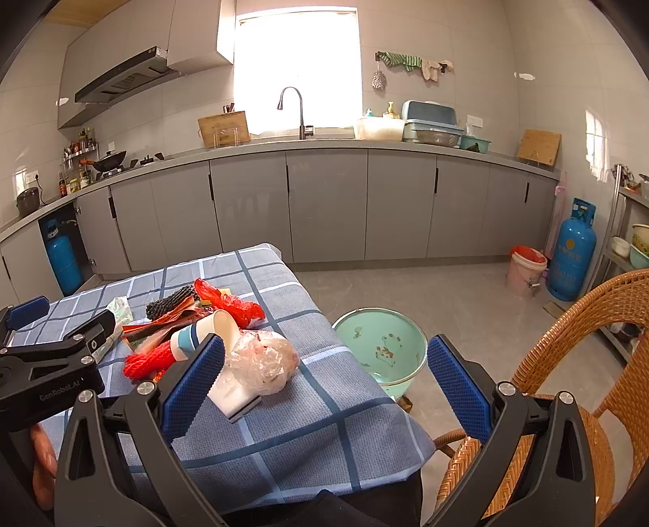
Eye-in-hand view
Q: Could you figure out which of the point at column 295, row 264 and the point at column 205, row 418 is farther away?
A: The point at column 295, row 264.
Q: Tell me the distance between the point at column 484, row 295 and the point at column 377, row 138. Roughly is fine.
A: Approximately 1.1 meters.
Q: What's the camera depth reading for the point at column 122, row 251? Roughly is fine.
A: Approximately 1.3 meters.
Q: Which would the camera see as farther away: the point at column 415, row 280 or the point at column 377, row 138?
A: The point at column 415, row 280.
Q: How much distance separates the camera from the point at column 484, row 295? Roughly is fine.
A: Approximately 1.2 meters.
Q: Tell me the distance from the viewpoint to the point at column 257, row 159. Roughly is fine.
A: Approximately 1.2 meters.
